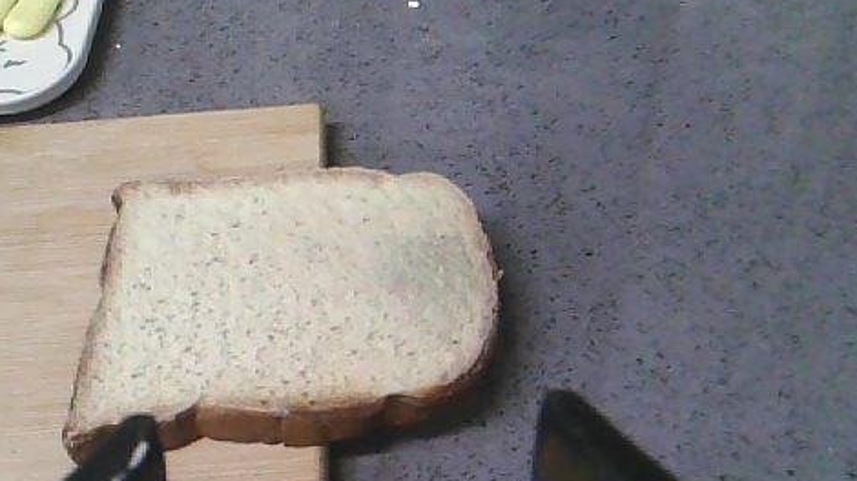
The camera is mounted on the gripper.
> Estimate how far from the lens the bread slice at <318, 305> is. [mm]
298 mm.
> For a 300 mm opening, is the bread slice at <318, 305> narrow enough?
yes
